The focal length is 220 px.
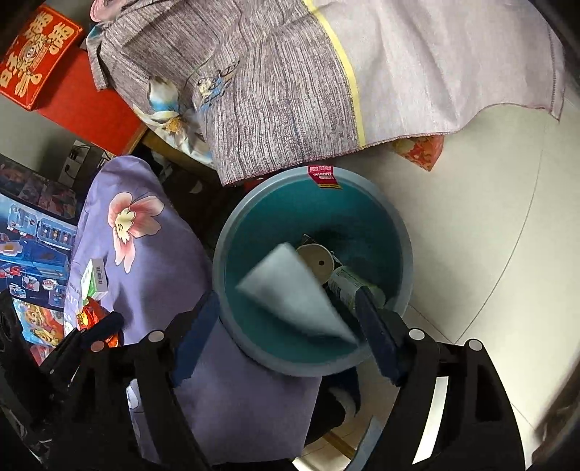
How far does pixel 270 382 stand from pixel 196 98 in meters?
0.509

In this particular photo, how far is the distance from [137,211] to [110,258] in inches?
5.32

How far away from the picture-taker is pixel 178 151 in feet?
1.751

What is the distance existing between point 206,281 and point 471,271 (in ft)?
2.092

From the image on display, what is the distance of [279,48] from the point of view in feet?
0.825

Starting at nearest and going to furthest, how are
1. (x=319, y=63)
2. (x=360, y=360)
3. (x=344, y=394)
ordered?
(x=360, y=360)
(x=319, y=63)
(x=344, y=394)

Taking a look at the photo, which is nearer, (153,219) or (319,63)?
(319,63)

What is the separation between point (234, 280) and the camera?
288 millimetres

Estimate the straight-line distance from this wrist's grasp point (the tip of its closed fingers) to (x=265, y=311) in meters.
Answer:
0.197

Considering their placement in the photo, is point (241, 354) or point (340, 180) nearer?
point (241, 354)

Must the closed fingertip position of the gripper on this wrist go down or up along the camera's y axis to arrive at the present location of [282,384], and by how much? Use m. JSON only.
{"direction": "down", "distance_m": 0.125}

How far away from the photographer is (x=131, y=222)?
0.286 m

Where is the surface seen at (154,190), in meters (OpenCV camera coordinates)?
(-0.256, -0.083, 0.371)

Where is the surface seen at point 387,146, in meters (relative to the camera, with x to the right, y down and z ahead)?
(0.342, -0.295, 0.663)

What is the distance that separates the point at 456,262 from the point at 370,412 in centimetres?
49.0

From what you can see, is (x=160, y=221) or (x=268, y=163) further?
(x=160, y=221)

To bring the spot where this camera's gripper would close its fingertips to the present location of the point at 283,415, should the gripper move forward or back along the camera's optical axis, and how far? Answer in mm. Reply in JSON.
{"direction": "forward", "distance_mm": 31}

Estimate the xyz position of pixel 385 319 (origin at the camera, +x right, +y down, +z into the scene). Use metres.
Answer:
(0.041, 0.036, 0.082)

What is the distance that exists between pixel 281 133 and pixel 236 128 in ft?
0.253

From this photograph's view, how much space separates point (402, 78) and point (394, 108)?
0.162 ft

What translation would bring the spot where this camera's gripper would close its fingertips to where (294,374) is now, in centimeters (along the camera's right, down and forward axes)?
(0.7, 10.7, 6.6)

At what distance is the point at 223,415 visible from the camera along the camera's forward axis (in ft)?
0.487

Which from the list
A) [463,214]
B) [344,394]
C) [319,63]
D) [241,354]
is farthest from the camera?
[463,214]

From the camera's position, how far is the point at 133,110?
14.69 inches

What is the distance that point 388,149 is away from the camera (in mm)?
662

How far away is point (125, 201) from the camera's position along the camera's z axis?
320mm

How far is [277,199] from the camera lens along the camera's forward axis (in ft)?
0.956
